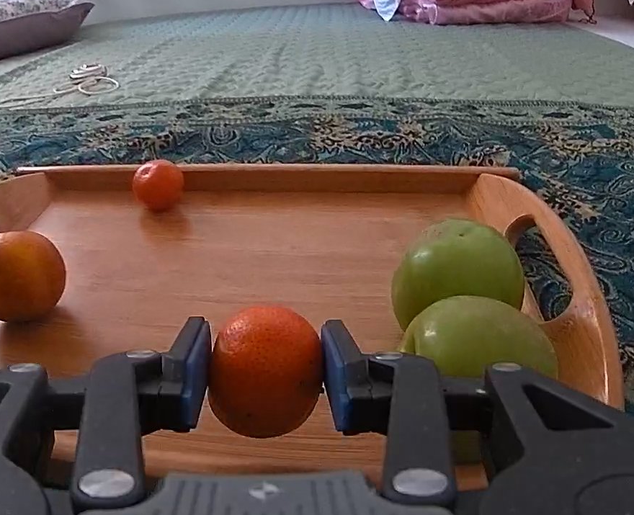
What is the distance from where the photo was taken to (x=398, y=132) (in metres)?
0.492

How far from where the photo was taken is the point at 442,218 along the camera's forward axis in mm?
337

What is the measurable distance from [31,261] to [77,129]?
1.187ft

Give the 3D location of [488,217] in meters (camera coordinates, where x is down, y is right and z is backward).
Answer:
(-0.023, 0.105, -0.319)

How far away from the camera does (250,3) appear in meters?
1.513

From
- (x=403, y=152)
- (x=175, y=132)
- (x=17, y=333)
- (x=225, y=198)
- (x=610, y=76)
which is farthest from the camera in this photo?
(x=610, y=76)

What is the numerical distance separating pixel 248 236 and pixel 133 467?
26.2 cm

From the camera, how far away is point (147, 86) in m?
0.701

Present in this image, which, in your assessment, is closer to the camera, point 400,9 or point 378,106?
point 378,106

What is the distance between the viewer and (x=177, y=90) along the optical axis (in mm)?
673

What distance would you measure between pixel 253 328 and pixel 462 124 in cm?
41.7

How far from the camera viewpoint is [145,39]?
3.659 feet

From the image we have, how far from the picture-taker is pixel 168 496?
2.22 inches

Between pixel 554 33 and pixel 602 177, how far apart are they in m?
0.841

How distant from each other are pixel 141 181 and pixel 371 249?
155 millimetres

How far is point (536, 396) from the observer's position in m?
0.085

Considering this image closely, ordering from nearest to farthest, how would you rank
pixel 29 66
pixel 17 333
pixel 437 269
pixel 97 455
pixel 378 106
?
pixel 97 455
pixel 437 269
pixel 17 333
pixel 378 106
pixel 29 66

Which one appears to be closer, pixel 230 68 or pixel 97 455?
pixel 97 455

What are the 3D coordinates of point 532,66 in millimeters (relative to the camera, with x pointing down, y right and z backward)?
(-288, 345, -759)

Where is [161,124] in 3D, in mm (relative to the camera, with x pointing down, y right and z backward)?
(-134, -159, -522)

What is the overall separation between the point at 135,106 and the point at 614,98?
2.011 feet

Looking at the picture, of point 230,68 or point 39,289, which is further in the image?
point 230,68

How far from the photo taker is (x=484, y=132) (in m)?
0.461
